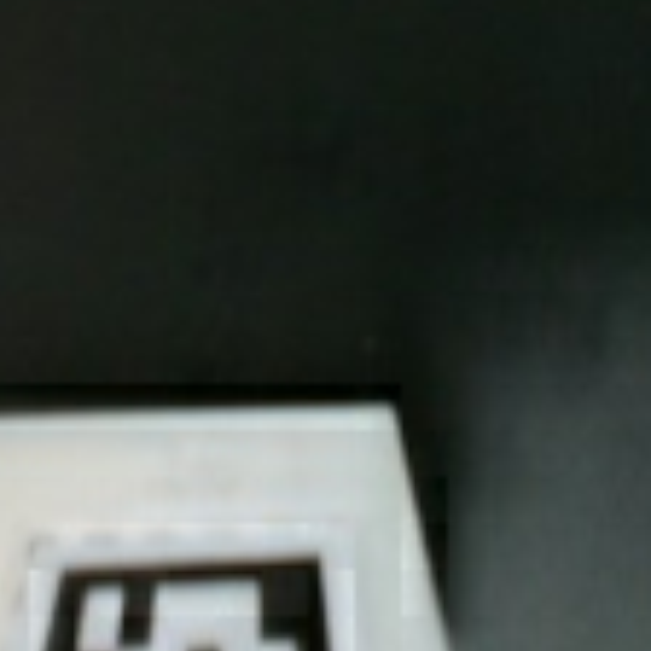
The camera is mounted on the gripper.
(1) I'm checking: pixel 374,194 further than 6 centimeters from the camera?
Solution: yes
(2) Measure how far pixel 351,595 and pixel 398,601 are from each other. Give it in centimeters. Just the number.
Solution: 0.4
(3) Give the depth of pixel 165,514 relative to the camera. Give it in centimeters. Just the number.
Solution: 8.1
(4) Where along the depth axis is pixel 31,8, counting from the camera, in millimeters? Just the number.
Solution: 81
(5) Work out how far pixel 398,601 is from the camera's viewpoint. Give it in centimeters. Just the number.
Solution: 7.5
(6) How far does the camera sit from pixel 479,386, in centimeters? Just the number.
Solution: 9.1
